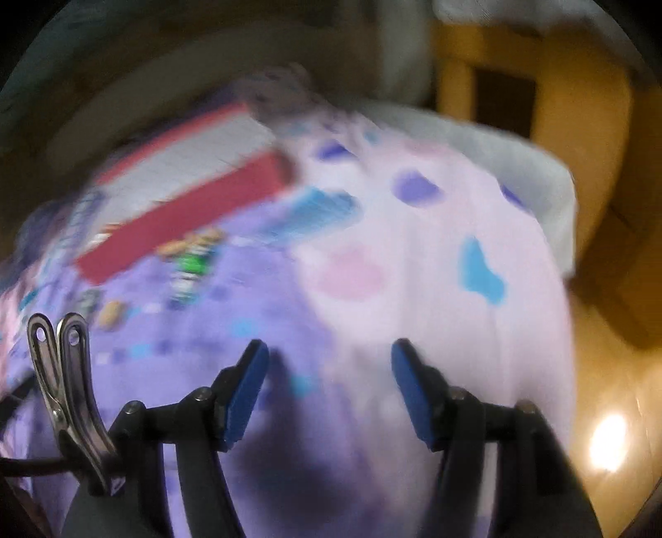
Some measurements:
How far apart are the spot at pixel [545, 337] and the spot at pixel [351, 125] in real space, point to point? [m] Answer in JSON.
Answer: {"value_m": 0.366}
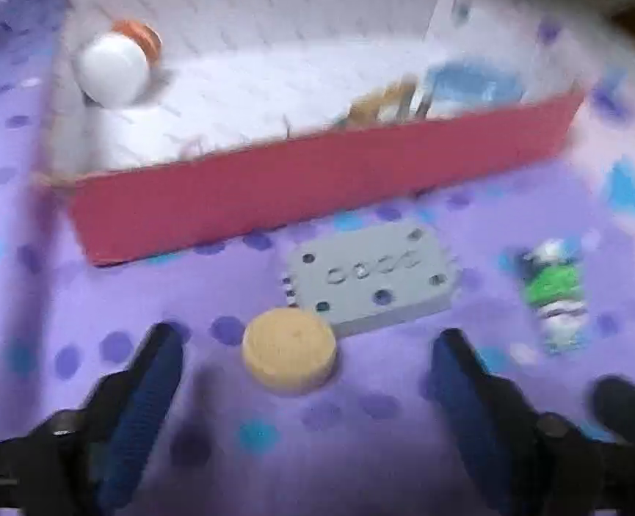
How far apart are the spot at pixel [485, 258] and the spot at pixel [208, 376] in real space, point to point? [m] Answer in JSON.
Answer: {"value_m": 0.125}
